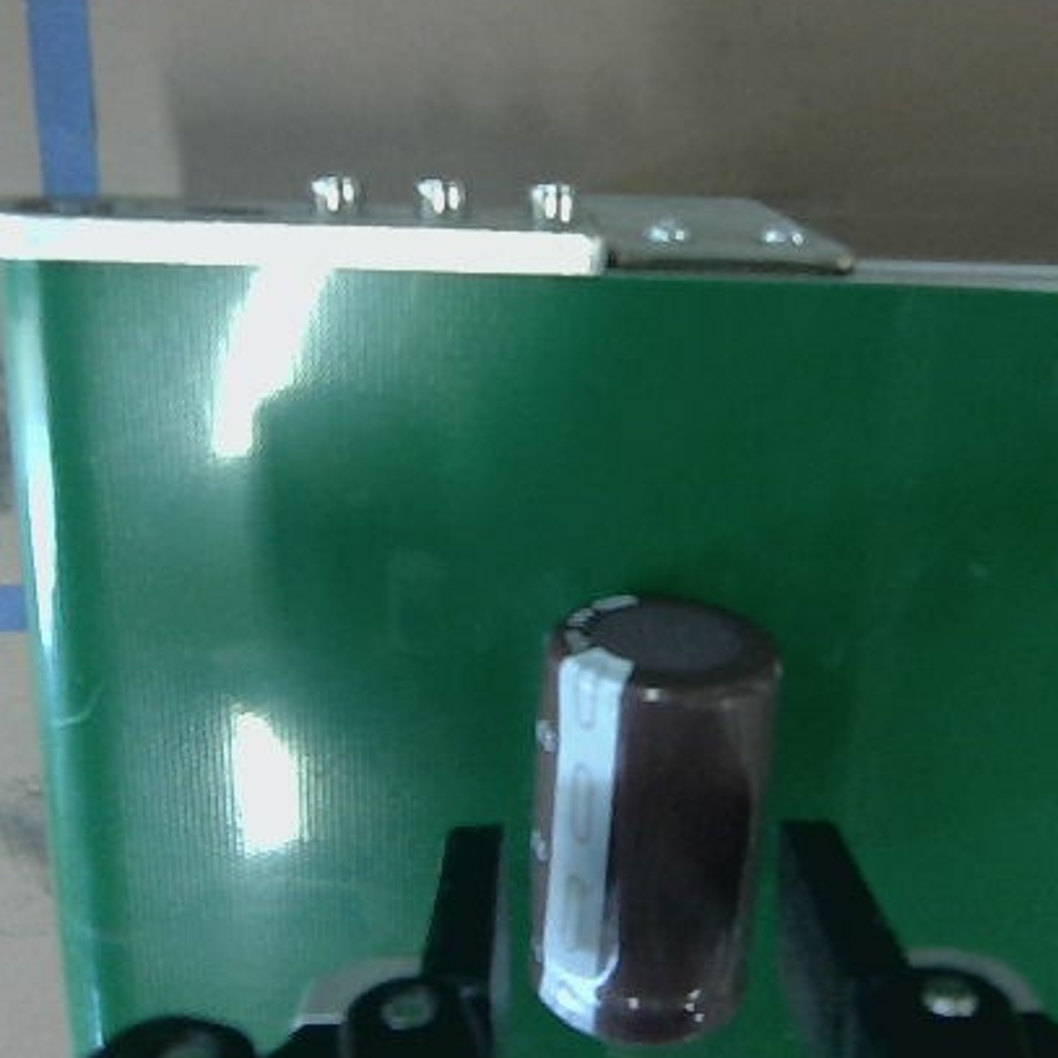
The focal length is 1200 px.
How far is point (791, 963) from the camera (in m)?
0.151
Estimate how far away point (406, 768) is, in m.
0.177
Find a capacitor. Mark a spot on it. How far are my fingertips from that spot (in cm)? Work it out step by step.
Where the fingertips would meet: pixel (638, 898), depth ≈ 16.0 cm
Capacitor: pixel (661, 684), depth ≈ 14.7 cm
Forward = object depth − fingertip depth = 14.7 − 16.0 = -1.3 cm
Right of the fingertips ≈ 0.2 cm
Down from the fingertips ≈ -3.1 cm
Straight-line distance = √(forward² + right² + down²) = √((-1.3)² + 0.2² + (-3.1)²) = 3.4 cm
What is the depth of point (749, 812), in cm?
15.4
